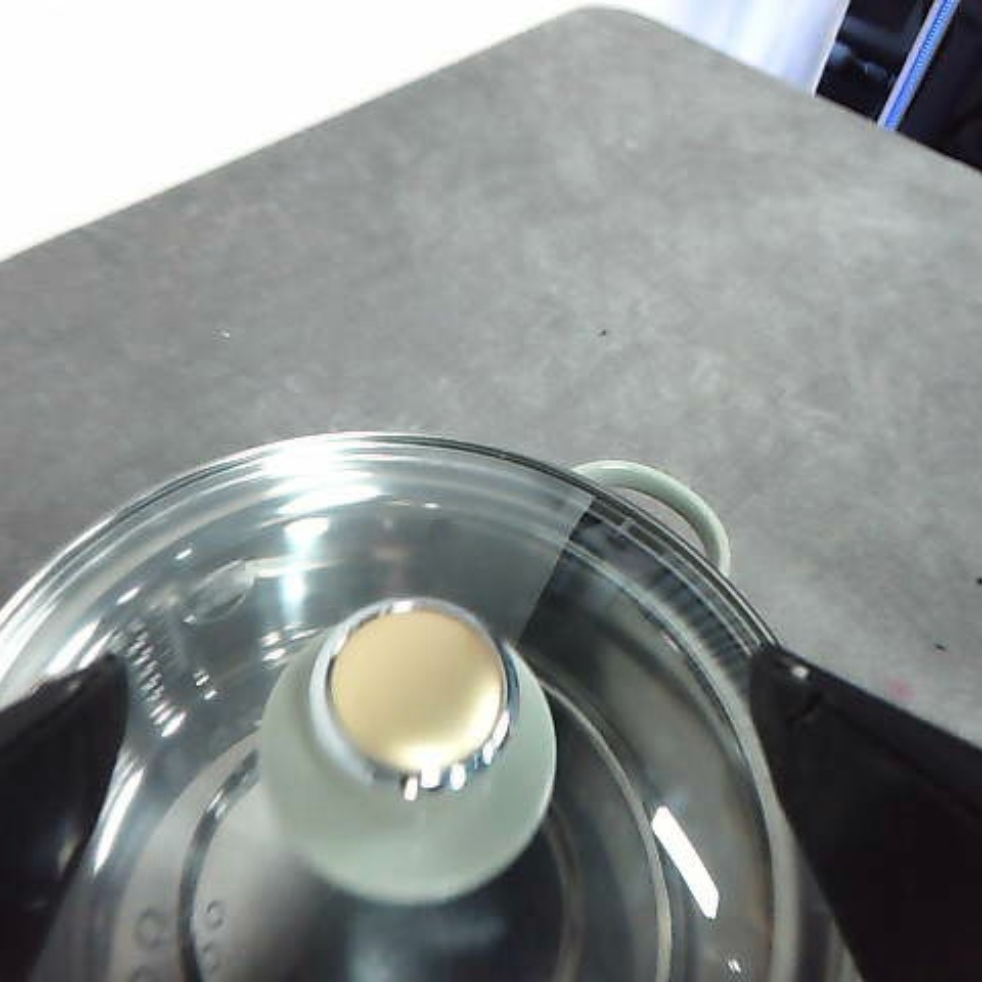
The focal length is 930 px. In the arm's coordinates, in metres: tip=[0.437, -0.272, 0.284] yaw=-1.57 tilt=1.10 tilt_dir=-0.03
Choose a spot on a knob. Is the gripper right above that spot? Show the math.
Knob: at (412, 741)
Where the gripper would land: (418, 904)
Gap right in the image ≈ -0.003 m
Gap up in the image ≈ 0.024 m
Image right, in the arm's axes = (cos(yaw), sin(yaw)) = (cos(-1.57), sin(-1.57)) = (0.001, -1.000)
Image up, in the arm's axes = (-sin(yaw), cos(yaw)) = (1.000, 0.001)
Move = gap right × image right + gap up × image up = -0.003 × (0.001, -1.000) + 0.024 × (1.000, 0.001) = (0.024, 0.003) m
Goal = tip + move = (0.437, -0.272) + (0.024, 0.003) = (0.461, -0.269) m
Distance to move = √(0.024² + 0.003²) = 0.024 m
Lined up (within 0.02 m)? 0.024 ≥ 0.02, so no
